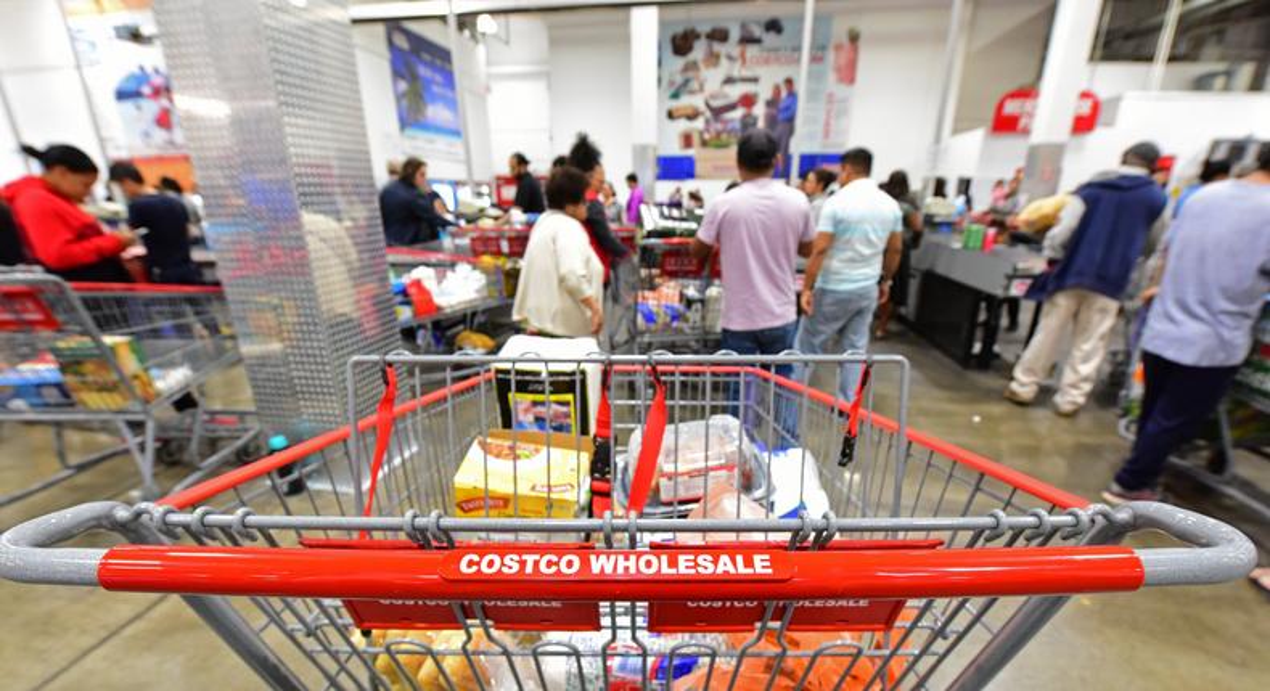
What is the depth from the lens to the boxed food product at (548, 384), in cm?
142.7
